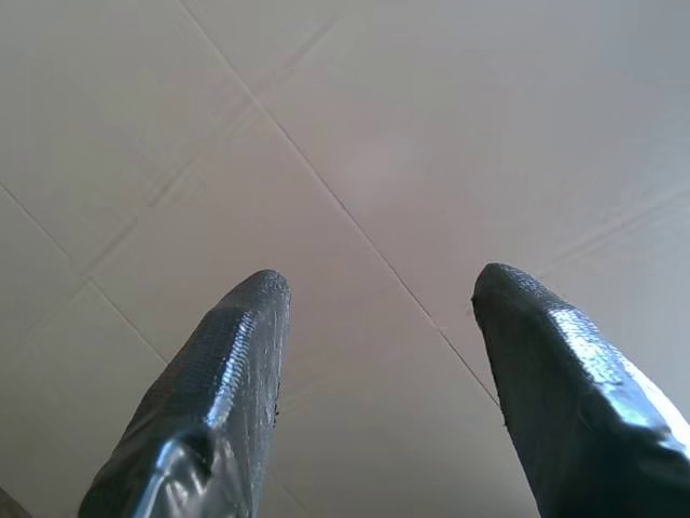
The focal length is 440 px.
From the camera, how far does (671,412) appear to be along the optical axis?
58mm

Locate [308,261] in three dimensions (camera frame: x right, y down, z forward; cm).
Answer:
(-2.7, 0.7, 33.5)

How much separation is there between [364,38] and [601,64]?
13.1 centimetres

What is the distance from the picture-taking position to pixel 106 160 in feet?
1.150

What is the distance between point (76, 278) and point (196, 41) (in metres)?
0.261

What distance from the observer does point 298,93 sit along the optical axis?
0.933 feet

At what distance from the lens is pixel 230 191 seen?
0.330 meters

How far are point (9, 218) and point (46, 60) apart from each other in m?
0.164

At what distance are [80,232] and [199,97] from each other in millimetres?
184

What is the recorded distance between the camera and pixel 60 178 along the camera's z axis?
371 mm

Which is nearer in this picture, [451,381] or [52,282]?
[451,381]

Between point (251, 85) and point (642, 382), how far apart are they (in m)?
0.284

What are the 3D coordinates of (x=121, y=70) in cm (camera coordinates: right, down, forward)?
(-16.2, -13.2, 31.5)

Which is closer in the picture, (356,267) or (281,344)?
(281,344)

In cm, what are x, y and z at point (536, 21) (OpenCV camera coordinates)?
(10.2, -12.4, 23.1)

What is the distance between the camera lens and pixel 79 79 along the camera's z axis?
1.074 feet

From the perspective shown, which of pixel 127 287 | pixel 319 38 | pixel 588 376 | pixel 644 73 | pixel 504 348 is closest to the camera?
pixel 588 376

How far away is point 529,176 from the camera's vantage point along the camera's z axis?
264mm

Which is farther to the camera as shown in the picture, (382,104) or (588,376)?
(382,104)

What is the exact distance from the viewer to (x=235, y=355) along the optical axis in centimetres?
6.5

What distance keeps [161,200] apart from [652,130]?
0.338 meters

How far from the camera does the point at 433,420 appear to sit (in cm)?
36.4

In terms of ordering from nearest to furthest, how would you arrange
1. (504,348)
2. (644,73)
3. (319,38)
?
(504,348), (644,73), (319,38)
